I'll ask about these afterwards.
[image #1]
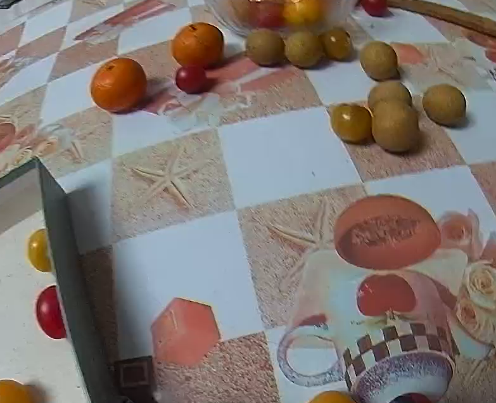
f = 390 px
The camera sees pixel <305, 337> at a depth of 152 mm.
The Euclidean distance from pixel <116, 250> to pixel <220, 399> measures 92 mm.
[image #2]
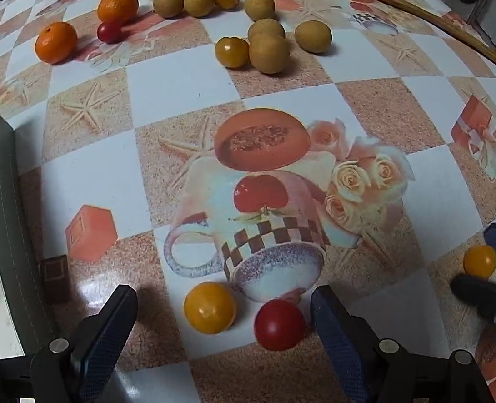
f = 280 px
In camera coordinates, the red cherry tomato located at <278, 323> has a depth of 101 mm.
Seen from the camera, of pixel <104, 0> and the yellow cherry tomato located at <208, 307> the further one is pixel <104, 0>.
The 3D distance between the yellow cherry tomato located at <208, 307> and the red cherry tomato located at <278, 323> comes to 28 mm.
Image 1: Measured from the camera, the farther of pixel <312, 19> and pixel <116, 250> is pixel <312, 19>.
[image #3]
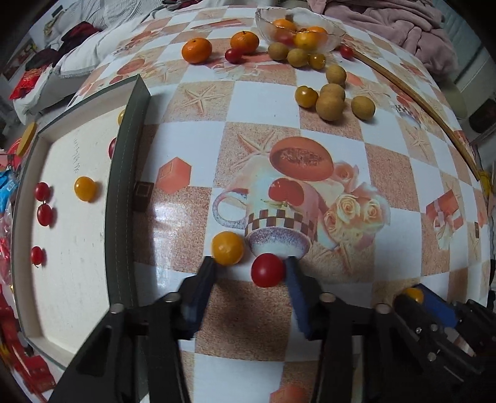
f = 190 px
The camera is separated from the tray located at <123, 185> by 124 mm.
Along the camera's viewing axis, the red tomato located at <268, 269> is 109 mm out.
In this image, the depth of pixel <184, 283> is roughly 89 mm.
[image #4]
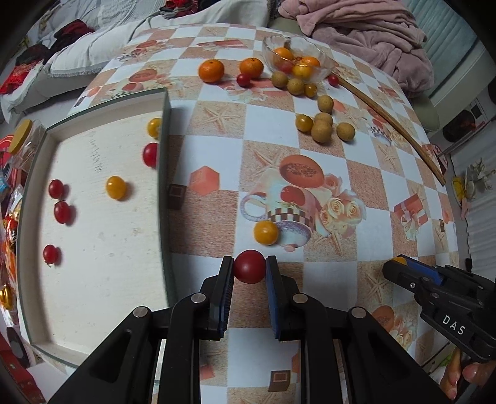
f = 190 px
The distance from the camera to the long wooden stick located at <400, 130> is 263 mm.
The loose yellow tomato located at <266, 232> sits 159 mm from the camera.
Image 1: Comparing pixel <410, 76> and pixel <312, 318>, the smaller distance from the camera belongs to pixel <312, 318>.
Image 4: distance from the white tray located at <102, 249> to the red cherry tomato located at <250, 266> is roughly 143 mm
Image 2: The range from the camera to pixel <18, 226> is 114 mm.
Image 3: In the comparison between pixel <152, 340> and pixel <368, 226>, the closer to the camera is pixel <152, 340>.
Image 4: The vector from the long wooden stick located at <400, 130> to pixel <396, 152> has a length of 69 mm.
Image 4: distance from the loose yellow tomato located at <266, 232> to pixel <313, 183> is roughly 83 mm
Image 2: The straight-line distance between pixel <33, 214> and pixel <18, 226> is 15 mm.
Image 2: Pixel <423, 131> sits 163 mm from the camera.
